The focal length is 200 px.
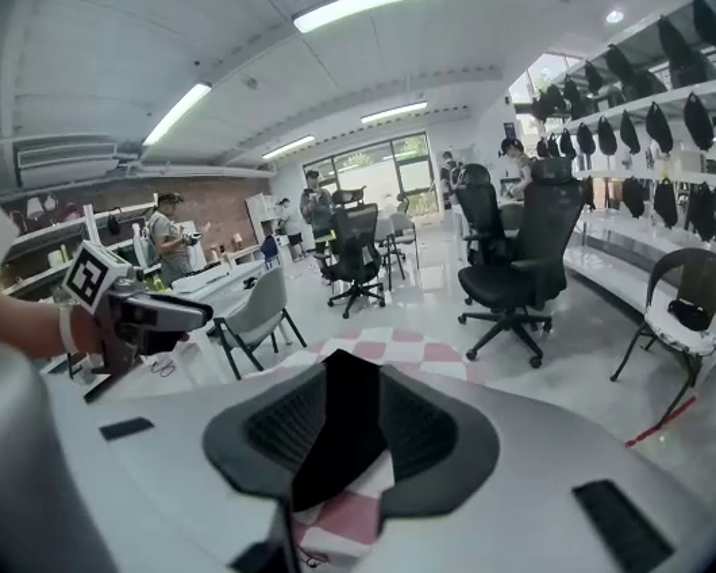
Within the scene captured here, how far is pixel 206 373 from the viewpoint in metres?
1.543

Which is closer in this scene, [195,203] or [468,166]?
[468,166]

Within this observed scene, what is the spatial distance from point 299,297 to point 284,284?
1.580 metres

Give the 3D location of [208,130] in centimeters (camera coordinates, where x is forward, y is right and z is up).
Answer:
(225.6, -242.1, 246.4)

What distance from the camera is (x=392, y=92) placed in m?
2.427

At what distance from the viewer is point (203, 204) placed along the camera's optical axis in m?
3.356

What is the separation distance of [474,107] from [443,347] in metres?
5.512

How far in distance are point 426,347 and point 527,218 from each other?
50.19 inches

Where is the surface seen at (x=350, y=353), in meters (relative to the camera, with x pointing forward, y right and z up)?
(0.517, -0.019, -0.174)

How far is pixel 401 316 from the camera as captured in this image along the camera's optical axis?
71.59 inches

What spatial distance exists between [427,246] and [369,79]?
2.993 meters

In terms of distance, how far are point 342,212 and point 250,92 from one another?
231.8 cm

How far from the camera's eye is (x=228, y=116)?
7.009ft

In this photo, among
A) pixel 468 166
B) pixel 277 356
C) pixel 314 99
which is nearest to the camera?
pixel 468 166

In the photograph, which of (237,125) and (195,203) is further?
(195,203)

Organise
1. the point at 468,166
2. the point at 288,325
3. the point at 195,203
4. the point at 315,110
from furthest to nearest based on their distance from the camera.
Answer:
the point at 195,203, the point at 315,110, the point at 288,325, the point at 468,166

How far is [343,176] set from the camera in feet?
14.806

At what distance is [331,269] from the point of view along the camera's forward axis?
2.000 metres

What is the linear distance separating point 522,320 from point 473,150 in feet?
14.646

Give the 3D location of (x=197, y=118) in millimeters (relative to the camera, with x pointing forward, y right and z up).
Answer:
(1830, -2276, 2323)

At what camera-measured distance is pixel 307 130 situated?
3.386m

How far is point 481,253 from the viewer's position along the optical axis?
1346 mm

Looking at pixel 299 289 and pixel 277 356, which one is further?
pixel 299 289
